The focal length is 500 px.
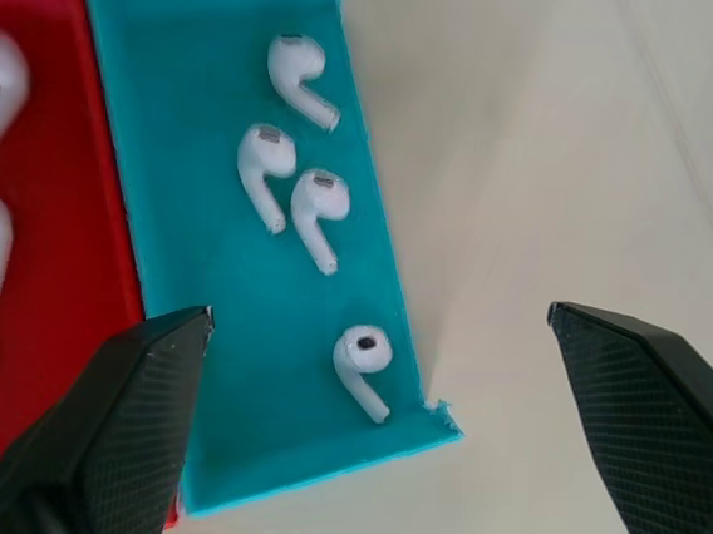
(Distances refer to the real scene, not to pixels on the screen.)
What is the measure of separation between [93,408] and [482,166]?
7.19 inches

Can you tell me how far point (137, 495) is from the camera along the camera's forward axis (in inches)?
2.62

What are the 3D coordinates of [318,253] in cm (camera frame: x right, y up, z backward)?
(-1.4, 0.5, -17.8)

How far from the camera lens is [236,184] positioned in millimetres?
179

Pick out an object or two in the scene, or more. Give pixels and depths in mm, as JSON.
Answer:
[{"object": "earbuds", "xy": [363, 364], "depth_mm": 170}]

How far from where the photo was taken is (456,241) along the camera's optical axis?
0.664 ft

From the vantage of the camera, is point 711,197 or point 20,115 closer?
point 20,115

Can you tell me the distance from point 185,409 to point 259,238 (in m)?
0.099

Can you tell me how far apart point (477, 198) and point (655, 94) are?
11.4 cm

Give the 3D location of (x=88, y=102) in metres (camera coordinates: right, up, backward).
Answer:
(-0.088, 0.054, -0.164)

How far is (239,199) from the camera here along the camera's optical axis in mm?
179

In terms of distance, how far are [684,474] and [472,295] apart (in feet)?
0.452

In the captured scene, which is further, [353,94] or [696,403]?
[353,94]

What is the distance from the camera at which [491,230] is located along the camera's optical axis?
0.676 feet

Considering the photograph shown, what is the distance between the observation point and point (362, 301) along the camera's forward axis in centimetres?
18.5

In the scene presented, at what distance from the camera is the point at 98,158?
0.164 meters

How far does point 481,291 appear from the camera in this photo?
0.200 metres

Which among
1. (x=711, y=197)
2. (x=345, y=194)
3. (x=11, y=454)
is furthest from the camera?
(x=711, y=197)
